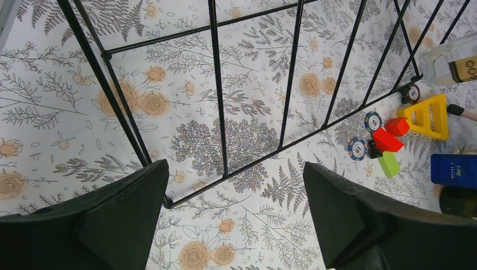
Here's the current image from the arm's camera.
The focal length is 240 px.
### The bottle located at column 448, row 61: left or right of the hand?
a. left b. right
b

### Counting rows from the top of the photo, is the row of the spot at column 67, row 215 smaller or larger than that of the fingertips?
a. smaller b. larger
b

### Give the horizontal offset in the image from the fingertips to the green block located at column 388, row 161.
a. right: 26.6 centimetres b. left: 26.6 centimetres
a

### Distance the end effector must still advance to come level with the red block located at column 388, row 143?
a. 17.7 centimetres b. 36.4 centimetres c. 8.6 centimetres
a

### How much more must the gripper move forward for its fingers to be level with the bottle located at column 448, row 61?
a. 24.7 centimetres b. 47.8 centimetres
a

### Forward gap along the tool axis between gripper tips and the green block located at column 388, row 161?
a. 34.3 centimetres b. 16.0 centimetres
b

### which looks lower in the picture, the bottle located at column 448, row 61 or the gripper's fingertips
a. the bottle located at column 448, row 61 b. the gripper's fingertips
b

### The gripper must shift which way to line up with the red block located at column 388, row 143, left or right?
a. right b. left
a

